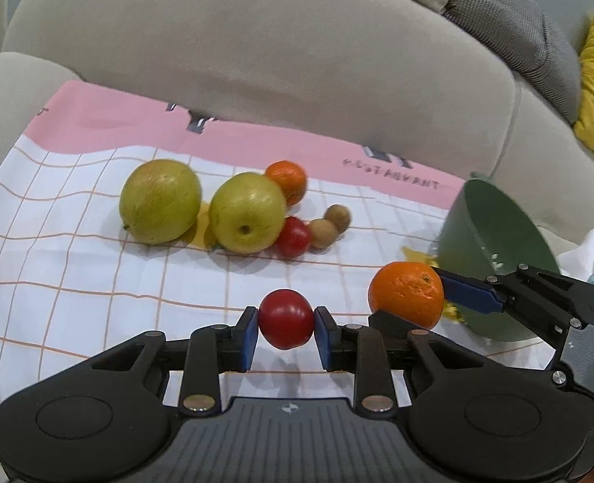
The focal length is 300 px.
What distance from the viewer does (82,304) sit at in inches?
6.81

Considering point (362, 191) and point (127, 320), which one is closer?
point (127, 320)

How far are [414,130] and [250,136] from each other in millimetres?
273

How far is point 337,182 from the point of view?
350mm

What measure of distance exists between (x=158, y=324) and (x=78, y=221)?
0.122 meters

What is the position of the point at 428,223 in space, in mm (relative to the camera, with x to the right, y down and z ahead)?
(167, -22, 360)

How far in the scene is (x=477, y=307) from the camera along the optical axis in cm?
15.3

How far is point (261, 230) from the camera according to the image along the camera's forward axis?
0.712ft

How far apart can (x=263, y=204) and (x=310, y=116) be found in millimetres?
260

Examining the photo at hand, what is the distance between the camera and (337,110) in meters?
0.418

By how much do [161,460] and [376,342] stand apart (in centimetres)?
7.1

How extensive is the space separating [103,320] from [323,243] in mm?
187

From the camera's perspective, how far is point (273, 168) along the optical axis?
0.271 m

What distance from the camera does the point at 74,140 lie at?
270mm

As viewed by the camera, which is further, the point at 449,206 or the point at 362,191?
the point at 449,206

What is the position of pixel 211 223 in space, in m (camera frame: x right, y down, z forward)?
(-0.064, -0.014, 0.220)

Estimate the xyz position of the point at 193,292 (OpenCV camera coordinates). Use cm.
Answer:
(-7.5, 3.7, 20.8)

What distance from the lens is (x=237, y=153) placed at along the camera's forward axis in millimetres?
325

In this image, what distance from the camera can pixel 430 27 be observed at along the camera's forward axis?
1.227ft

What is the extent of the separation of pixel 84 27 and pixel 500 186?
819 mm

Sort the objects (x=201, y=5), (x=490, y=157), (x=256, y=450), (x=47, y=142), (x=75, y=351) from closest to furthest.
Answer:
(x=256, y=450)
(x=75, y=351)
(x=47, y=142)
(x=201, y=5)
(x=490, y=157)

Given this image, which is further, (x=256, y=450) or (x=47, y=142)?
(x=47, y=142)

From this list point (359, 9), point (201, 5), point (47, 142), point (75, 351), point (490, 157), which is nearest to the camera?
point (75, 351)
